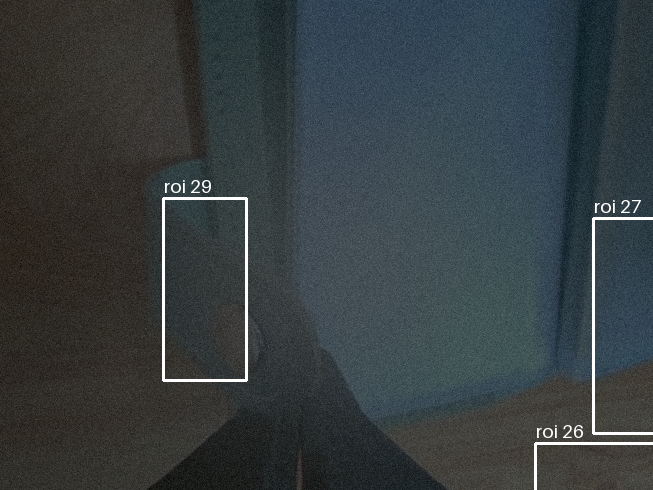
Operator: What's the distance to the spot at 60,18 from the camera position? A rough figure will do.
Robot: The spot at 60,18 sits 12 cm from the camera.
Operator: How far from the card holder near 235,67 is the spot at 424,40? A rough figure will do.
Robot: The card holder near 235,67 lies at a distance from the spot at 424,40 of about 3 cm.
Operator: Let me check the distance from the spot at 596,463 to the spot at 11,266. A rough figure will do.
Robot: Going straight from the spot at 596,463 to the spot at 11,266 covers 16 cm.
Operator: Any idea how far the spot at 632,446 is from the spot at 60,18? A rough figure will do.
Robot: A string stretched from the spot at 632,446 to the spot at 60,18 would measure 18 cm.
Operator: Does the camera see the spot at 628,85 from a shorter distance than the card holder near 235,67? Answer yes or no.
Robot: No.
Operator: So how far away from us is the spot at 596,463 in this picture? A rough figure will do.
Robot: From where the picture was taken, the spot at 596,463 is about 20 cm away.
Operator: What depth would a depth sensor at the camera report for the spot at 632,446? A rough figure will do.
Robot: The depth of the spot at 632,446 is 21 cm.
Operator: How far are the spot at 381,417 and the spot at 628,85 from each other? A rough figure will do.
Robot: The estimated distance from the spot at 628,85 to the spot at 381,417 is 8 cm.
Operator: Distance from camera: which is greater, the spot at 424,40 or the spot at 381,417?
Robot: Between the spot at 424,40 and the spot at 381,417, the more distant from the lens is the spot at 381,417.
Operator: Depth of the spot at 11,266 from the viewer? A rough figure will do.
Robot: The spot at 11,266 sits 13 cm from the camera.
